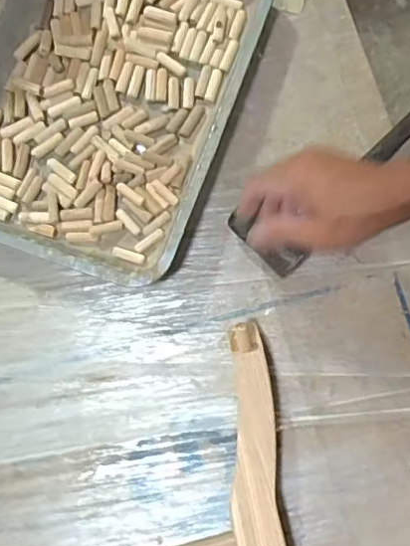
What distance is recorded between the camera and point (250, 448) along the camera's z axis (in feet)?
1.718

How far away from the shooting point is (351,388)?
0.565 m

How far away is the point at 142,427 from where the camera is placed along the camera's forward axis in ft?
1.886

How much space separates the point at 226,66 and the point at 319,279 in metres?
0.265

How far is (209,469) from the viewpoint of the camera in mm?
560

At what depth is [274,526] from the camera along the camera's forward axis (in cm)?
51.6

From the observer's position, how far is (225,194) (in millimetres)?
608

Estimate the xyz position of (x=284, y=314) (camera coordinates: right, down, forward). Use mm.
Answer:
(83, 43, 584)

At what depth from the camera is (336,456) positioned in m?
0.557

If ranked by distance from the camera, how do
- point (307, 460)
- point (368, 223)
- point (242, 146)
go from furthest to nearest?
point (242, 146)
point (307, 460)
point (368, 223)

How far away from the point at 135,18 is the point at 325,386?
0.461 m

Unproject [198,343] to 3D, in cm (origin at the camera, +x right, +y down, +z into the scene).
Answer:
(-0.6, 7.3, 58.4)

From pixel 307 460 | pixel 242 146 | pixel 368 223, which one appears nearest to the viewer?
pixel 368 223

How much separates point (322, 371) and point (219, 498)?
160 millimetres

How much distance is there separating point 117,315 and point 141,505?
18.8cm

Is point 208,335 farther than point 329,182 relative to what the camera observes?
Yes

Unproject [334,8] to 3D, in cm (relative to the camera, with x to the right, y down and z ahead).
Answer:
(15.5, -31.6, 64.6)

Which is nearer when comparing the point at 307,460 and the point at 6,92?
the point at 307,460

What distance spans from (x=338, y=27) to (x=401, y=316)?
1.127 feet

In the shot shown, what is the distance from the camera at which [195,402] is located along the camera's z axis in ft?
1.887

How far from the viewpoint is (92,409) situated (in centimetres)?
57.8

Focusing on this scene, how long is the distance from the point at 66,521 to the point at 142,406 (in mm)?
129

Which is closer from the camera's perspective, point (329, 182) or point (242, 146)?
point (329, 182)
